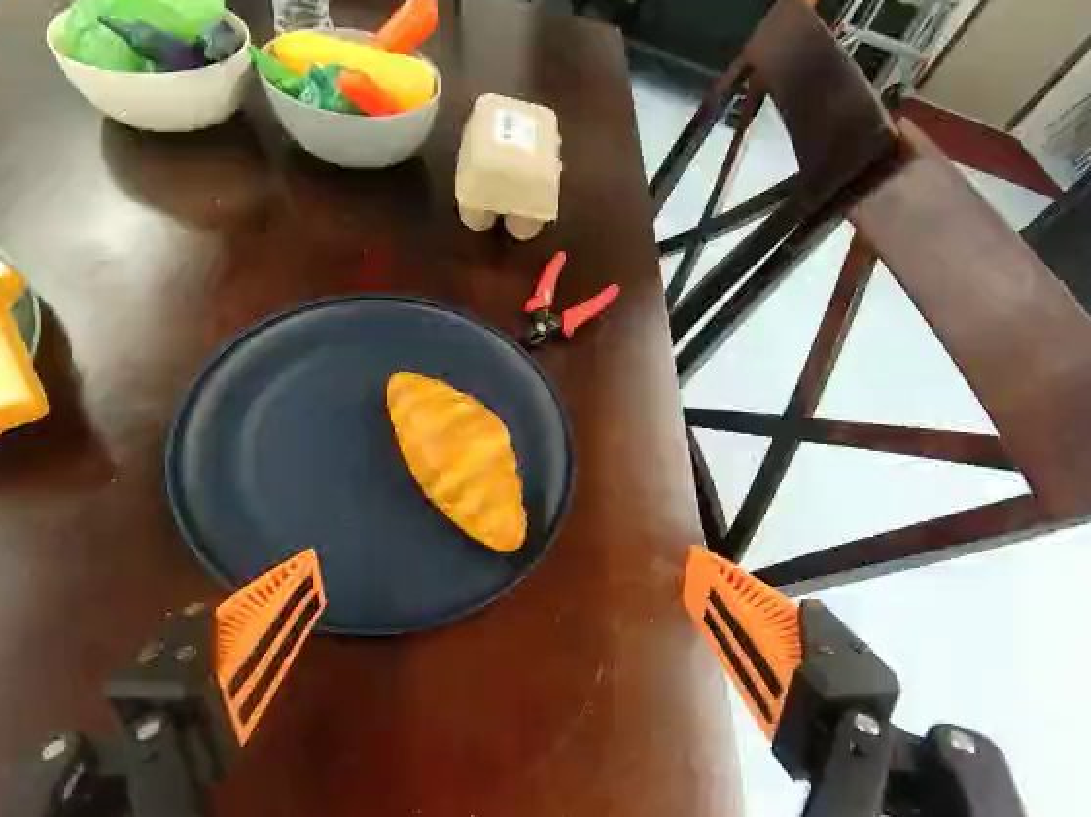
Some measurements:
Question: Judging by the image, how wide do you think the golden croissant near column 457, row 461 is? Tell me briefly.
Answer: Probably around 7 cm.

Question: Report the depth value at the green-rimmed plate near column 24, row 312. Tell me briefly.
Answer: It's 31 cm away.

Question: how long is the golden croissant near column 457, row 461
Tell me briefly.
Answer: 12 cm end to end.

